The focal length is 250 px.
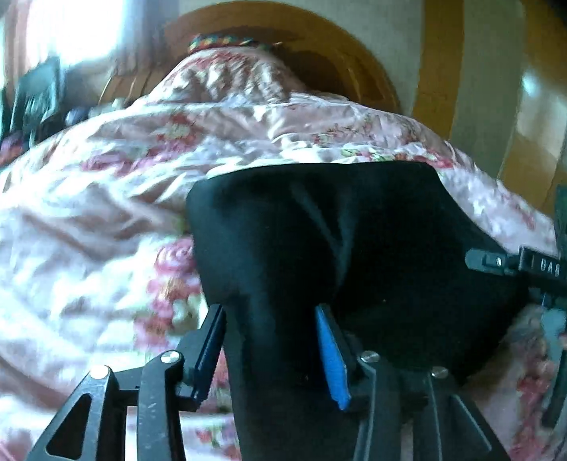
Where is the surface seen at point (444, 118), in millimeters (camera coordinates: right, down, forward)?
(1275, -893, 1480)

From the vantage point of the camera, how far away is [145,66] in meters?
1.099

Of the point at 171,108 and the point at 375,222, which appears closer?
the point at 375,222

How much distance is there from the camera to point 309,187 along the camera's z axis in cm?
18.6

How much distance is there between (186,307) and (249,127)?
432 millimetres

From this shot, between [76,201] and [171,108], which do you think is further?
[171,108]

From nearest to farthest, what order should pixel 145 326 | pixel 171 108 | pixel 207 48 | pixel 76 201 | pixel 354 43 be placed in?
pixel 145 326 < pixel 76 201 < pixel 171 108 < pixel 207 48 < pixel 354 43

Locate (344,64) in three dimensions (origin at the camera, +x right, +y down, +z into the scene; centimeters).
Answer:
(45.6, -120.5, 143.8)

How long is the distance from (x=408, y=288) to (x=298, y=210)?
0.089m

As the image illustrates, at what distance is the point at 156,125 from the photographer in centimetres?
41.0

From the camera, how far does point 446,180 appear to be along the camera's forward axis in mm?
355

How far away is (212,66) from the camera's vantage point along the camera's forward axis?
0.979m

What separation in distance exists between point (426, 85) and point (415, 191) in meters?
2.101

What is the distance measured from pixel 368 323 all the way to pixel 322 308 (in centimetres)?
3.3

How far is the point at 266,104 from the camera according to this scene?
1.732 ft

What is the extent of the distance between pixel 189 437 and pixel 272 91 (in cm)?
116.7

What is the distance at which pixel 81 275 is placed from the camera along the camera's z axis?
0.161 metres

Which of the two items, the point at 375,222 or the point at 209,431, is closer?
the point at 209,431

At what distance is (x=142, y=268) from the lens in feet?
0.613

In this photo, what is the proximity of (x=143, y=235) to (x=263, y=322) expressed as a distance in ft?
0.579

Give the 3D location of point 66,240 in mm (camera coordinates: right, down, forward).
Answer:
(-216, 6, 175)

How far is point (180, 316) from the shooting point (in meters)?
0.155

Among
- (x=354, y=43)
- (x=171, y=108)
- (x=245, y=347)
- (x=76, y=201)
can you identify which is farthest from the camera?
(x=354, y=43)
